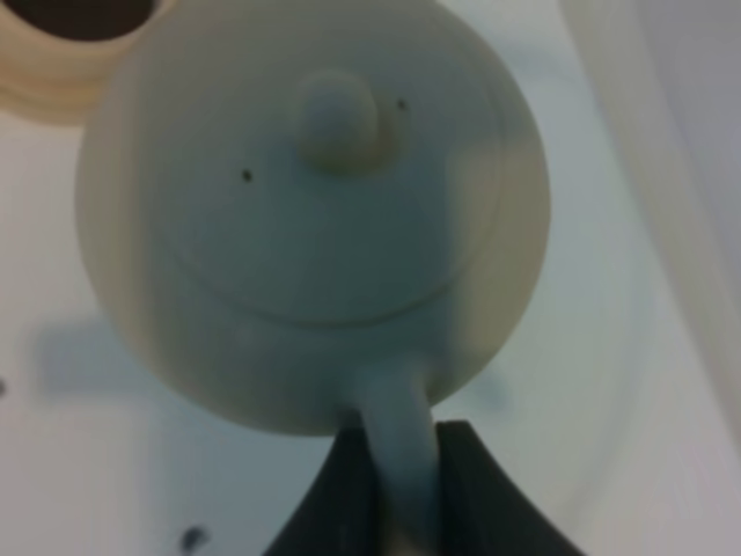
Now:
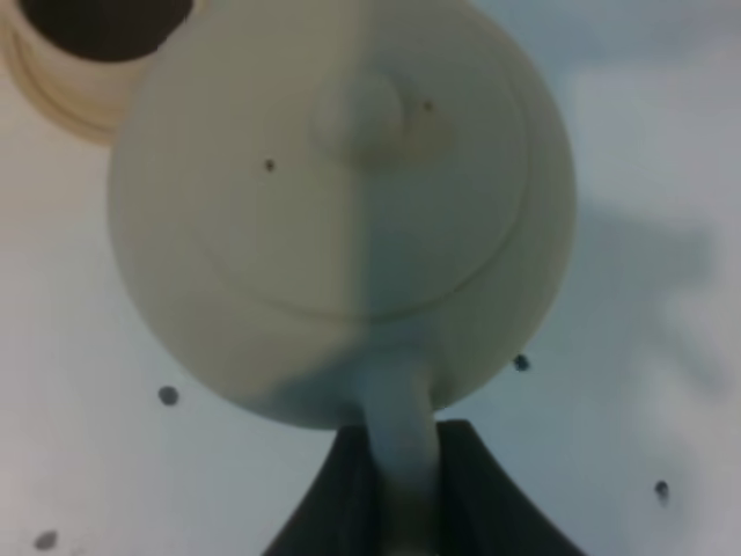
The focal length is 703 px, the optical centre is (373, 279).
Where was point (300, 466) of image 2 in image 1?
[110, 499]
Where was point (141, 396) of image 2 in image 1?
out of view
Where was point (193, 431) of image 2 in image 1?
[3, 441]
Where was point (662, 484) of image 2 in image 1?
out of view
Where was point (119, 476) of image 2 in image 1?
out of view
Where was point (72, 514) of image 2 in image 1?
out of view
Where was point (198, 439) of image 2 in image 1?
[6, 451]
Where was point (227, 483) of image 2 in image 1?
[26, 505]
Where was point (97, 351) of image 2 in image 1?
out of view
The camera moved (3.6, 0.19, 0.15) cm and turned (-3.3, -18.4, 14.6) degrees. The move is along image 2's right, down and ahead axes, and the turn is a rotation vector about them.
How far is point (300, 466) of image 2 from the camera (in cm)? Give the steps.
Match in image 1: (110, 499)
Lens distortion: small
Corrected for the turn = (110, 499) rotated by (3.3, 18.4, -14.6) degrees = (401, 473)
Disparity in x = 401 - 300 = 101 px
Pixels from centre = 401 - 373 = 28 px
Depth = (focal length * move right - pixels from centre * move ahead) / disparity = (703 * 3.6 - 28 * 0.15) / 101 = (2530.8 - 4.2) / 101 = 2526.6 / 101 = 25.0 cm
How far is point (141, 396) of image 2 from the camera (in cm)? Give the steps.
Match in image 1: out of view, so can't triangulate
Estimated depth ≈ 23.2 cm
